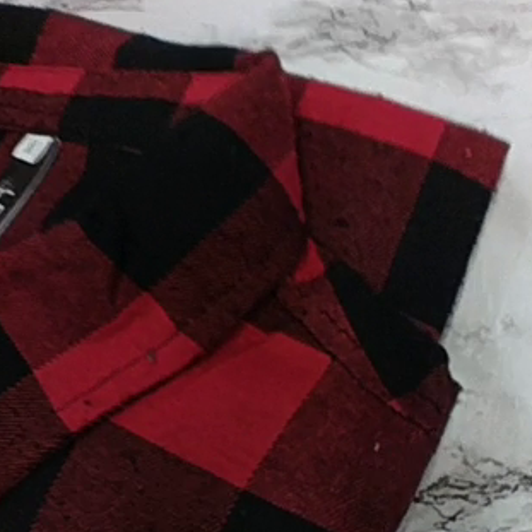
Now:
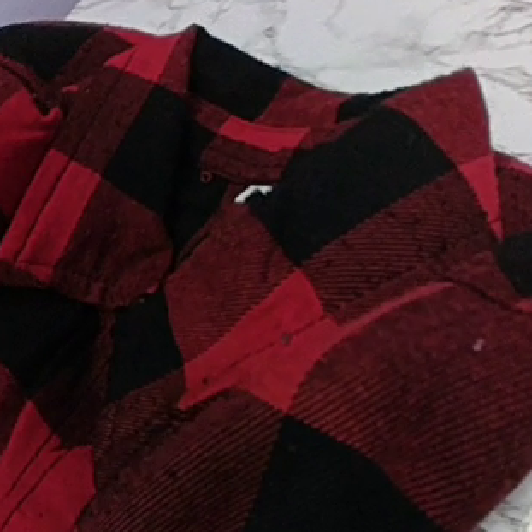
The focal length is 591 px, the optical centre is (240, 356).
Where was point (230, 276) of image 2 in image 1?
moved
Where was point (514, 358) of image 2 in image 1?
on the gripper
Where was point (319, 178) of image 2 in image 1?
moved
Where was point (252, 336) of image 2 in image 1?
moved
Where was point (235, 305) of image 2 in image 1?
moved
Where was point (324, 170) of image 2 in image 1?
moved
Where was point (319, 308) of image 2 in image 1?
moved
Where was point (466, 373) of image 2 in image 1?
on the gripper
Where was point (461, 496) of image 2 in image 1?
on the gripper
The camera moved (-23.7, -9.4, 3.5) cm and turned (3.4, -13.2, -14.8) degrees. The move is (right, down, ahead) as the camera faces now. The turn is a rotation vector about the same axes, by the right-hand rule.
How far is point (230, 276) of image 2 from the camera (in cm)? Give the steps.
In image 1: it moved, so can't triangulate
Estimated depth ≈ 12.8 cm
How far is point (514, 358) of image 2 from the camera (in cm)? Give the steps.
In image 1: it moves with the camera, so can't triangulate
Estimated depth ≈ 6.4 cm
